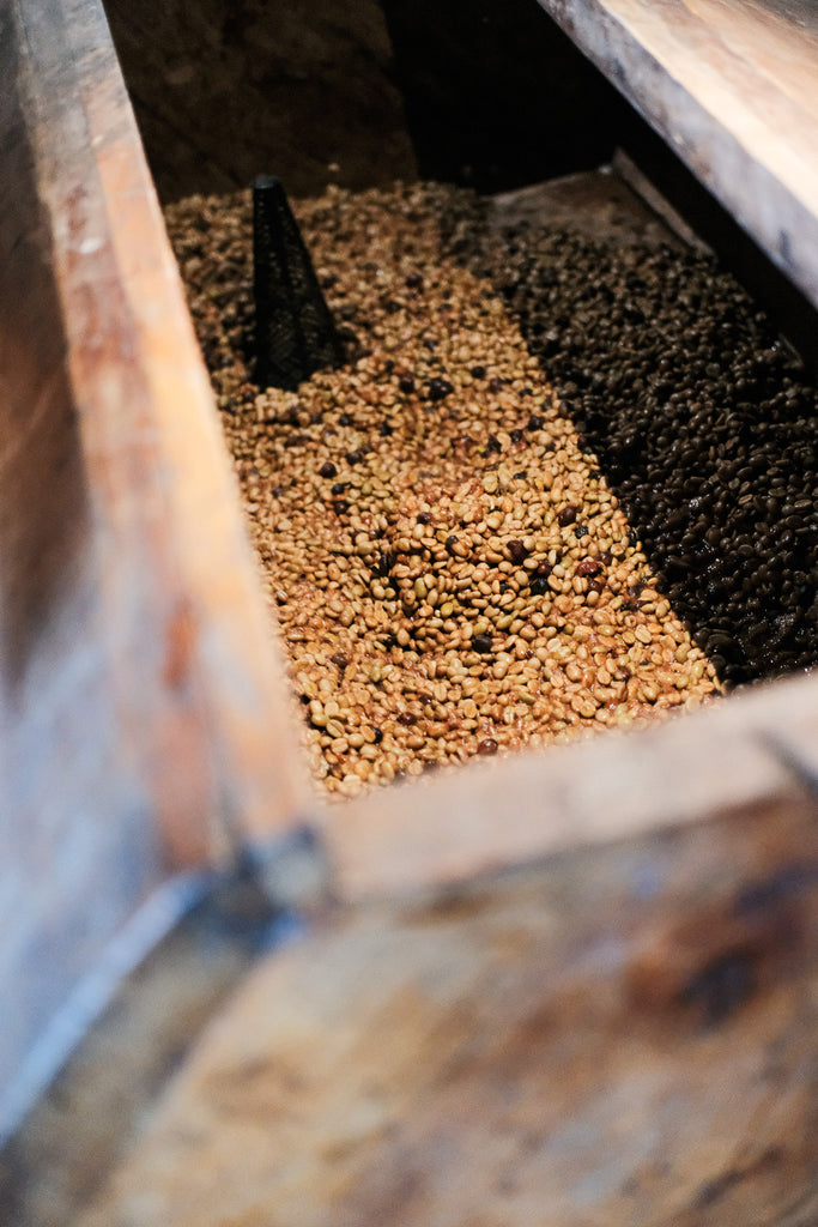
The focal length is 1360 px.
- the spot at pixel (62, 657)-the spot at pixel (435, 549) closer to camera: The spot at pixel (62, 657)
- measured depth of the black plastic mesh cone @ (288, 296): 107.9 cm
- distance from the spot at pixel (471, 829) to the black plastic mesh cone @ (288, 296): 66.5 cm
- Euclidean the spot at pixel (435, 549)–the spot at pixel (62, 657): 41.2 cm
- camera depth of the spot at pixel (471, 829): 51.6 cm
